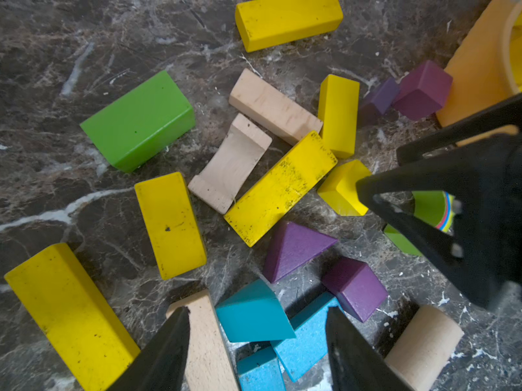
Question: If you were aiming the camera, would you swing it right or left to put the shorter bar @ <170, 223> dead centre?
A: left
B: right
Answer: A: left

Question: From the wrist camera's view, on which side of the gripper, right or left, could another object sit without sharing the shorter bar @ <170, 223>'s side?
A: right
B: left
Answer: A: right

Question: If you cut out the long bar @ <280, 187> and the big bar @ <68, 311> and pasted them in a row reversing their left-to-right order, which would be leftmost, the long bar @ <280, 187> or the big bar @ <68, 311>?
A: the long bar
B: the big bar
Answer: A: the long bar

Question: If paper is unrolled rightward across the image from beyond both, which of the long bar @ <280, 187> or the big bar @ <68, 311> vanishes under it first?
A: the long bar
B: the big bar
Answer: B: the big bar

